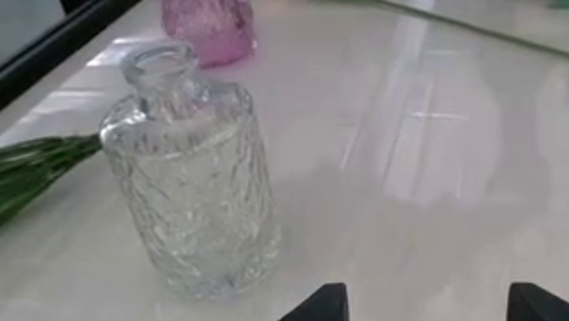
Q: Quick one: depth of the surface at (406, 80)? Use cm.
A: It's roughly 41.7 cm from the lens.
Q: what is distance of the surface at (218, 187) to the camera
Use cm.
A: Somewhere near 24.5 cm.
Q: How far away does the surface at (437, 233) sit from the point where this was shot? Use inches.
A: It's 11.3 in away.
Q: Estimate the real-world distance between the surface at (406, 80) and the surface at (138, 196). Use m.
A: 0.236 m
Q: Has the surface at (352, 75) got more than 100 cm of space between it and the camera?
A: no
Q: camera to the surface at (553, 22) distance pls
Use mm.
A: 461 mm from the camera.
